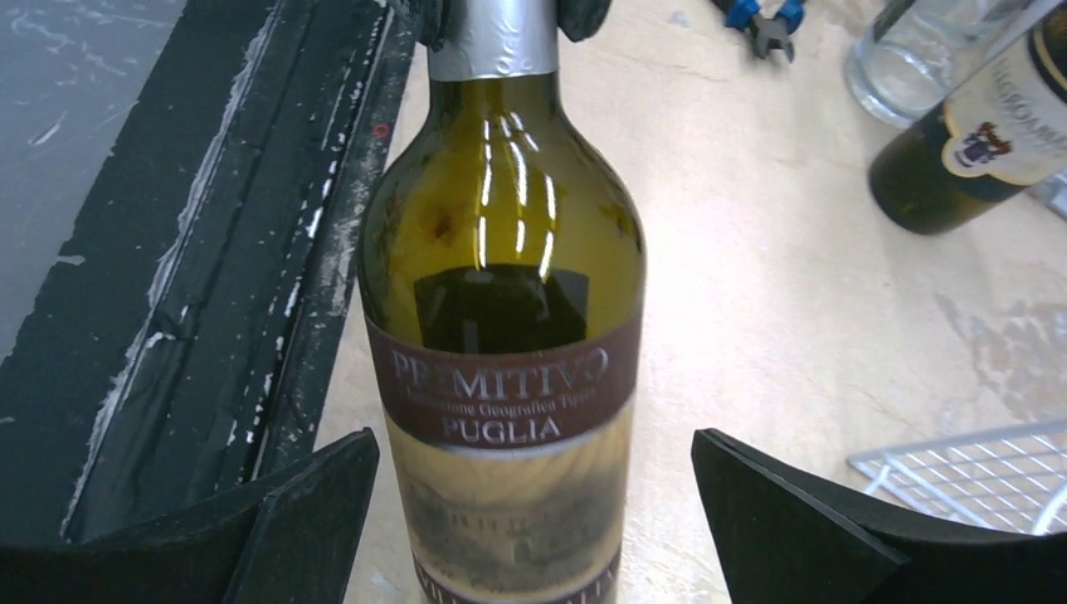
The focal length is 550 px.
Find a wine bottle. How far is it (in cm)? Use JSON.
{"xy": [501, 251], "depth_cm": 11.1}
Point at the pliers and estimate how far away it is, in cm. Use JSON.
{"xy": [768, 30], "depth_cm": 39.3}
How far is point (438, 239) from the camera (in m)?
0.113
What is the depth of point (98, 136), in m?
0.286
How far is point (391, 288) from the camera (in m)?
0.119
